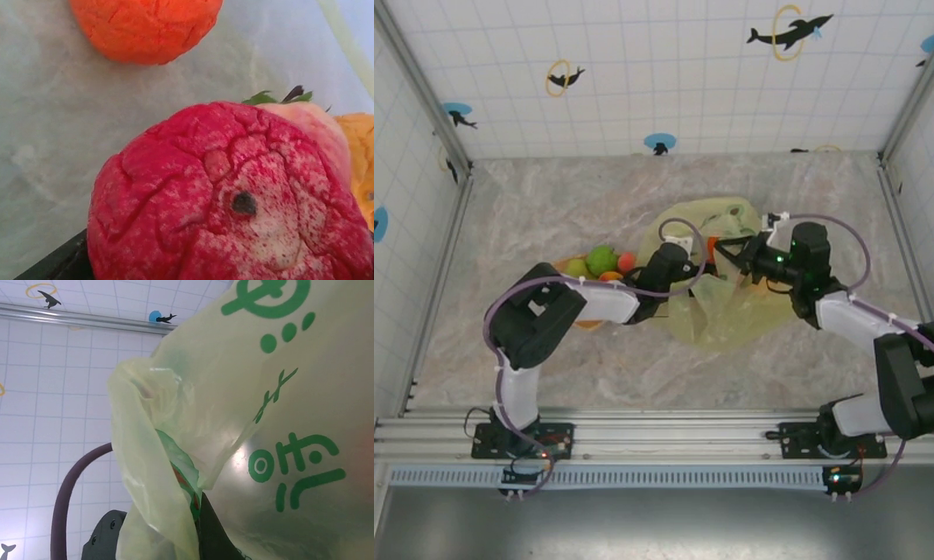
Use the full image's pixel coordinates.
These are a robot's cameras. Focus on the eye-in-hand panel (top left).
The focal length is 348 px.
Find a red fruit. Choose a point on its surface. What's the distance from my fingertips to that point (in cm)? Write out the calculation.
Where the fingertips would meet: at (224, 243), depth ≈ 9.6 cm
Red fruit: at (230, 211), depth ≈ 7.2 cm
Ahead = object depth - fingertip depth = 7.2 - 9.6 = -2.4 cm
Right of the fingertips ≈ 0.1 cm
Down from the fingertips ≈ -1.5 cm
Distance = sqrt(ahead^2 + right^2 + down^2) = sqrt((-2.4)^2 + 0.1^2 + (-1.5)^2) = 2.8 cm
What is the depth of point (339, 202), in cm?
7.6
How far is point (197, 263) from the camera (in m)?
0.066
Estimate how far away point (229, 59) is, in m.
0.193
